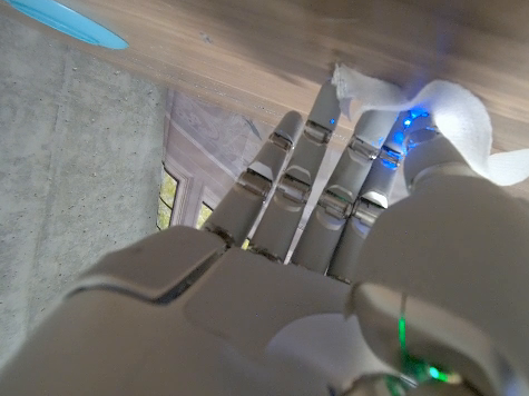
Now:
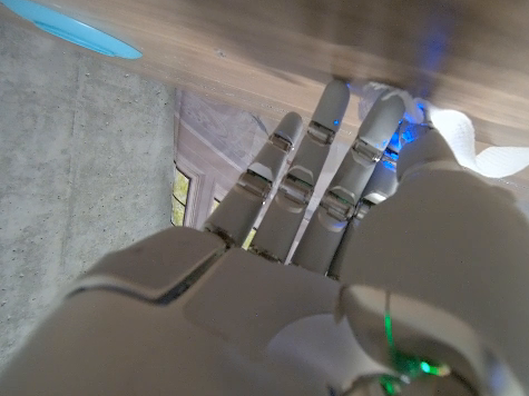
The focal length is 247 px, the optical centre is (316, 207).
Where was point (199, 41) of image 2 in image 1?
[182, 23]
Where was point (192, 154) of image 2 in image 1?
[182, 155]
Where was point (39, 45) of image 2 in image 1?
[23, 34]
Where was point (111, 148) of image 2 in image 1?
[97, 146]
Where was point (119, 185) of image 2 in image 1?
[103, 184]
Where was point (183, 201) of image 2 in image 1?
[170, 204]
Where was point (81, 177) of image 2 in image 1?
[62, 174]
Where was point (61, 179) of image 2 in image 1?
[40, 176]
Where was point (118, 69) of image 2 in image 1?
[108, 66]
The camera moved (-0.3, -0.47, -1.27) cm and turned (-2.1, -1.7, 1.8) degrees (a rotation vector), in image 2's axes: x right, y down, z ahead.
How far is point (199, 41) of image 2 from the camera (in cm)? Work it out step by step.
Same point in image 1: (182, 23)
Lens distortion: small, but non-square pixels can throw off triangulation
Estimated depth ≈ 14.4 cm
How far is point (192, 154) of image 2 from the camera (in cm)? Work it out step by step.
Same point in image 1: (182, 155)
Lens distortion: small
With the camera's turn undone = (182, 155) rotated by (2.1, 1.7, -1.8) degrees = (189, 150)
Parallax in y = 150 - 154 = -4 px, too small to triangulate
Estimated depth ≈ 67.4 cm
